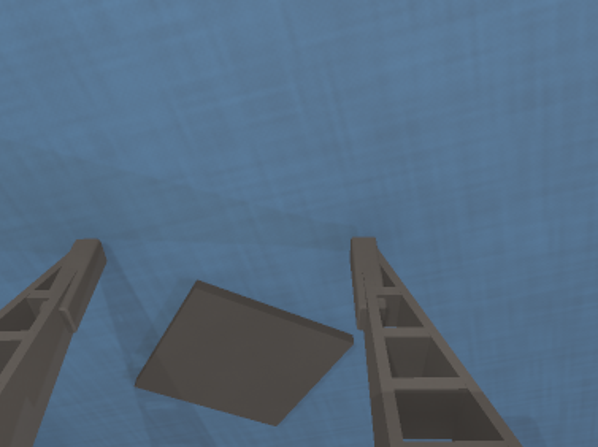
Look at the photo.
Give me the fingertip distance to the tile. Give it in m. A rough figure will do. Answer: about 0.05 metres
